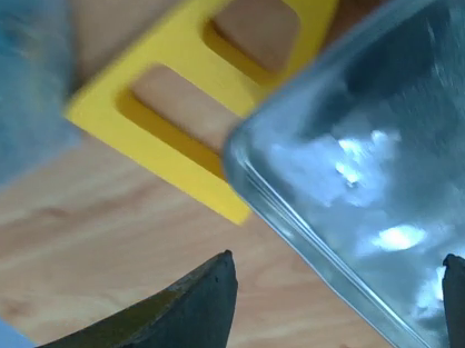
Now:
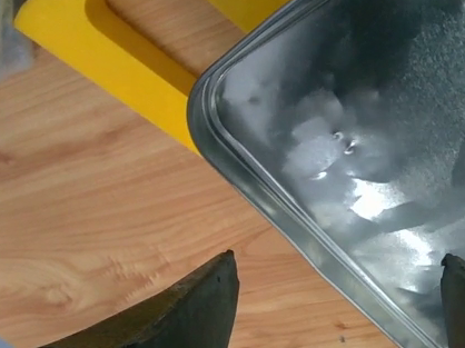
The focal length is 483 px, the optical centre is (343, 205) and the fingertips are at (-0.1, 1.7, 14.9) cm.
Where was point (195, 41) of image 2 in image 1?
[199, 119]
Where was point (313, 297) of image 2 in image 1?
[320, 322]
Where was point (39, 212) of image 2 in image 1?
[89, 256]
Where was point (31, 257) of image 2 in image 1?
[84, 294]
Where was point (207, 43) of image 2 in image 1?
[209, 120]
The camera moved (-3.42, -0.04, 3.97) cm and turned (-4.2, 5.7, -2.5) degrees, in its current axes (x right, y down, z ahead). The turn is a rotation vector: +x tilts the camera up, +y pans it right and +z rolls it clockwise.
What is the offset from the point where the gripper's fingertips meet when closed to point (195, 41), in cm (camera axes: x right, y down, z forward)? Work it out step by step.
Match in image 1: (199, 119)
Lens distortion: small
Without the rotation = (199, 119) rotated by (4.2, -5.7, 2.5) degrees = (147, 70)
Shift in x = 147 - 195 = -48 px
Pixels from centre = 147 - 343 = -196 px
Depth = (focal length * move right - pixels from centre * move ahead) / shift = (483 * (-3.42) - (-196) * 3.97) / (-48) = (-1651.86 - (-778.12)) / (-48) = -873.74 / (-48) = 18.2 cm
Right of the camera = (x - centre x) * depth / focal length = (195 - 343) * 18.2 / 483 = -5.6 cm
Down from the camera = (y - centre y) * depth / focal length = (41 - 205) * 18.2 / 483 = -6.2 cm
From the fingertips = (right, down, depth) - fingertips = (-5.6, -6.2, 18.2) - (-0.1, 1.7, 14.9) = (-5.5, -7.9, 3.3) cm
Between the fingers? no
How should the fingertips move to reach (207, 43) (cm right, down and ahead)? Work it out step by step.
Match in image 1: (209, 120)
Lens distortion: small
Without the rotation = (209, 120) rotated by (4.2, -5.7, 2.5) degrees = (158, 72)
Shift in x = 158 - 207 = -49 px
Pixels from centre = 158 - 343 = -185 px
Depth = (focal length * move right - pixels from centre * move ahead) / shift = (483 * (-3.42) - (-185) * 3.97) / (-49) = (-1651.86 - (-734.45)) / (-49) = -917.41 / (-49) = 18.7 cm
Right of the camera = (x - centre x) * depth / focal length = (207 - 343) * 18.7 / 483 = -5.3 cm
Down from the camera = (y - centre y) * depth / focal length = (43 - 205) * 18.7 / 483 = -6.3 cm
From the fingertips = (right, down, depth) - fingertips = (-5.3, -6.3, 18.7) - (-0.1, 1.7, 14.9) = (-5.2, -8.0, 3.8) cm
Between the fingers? no
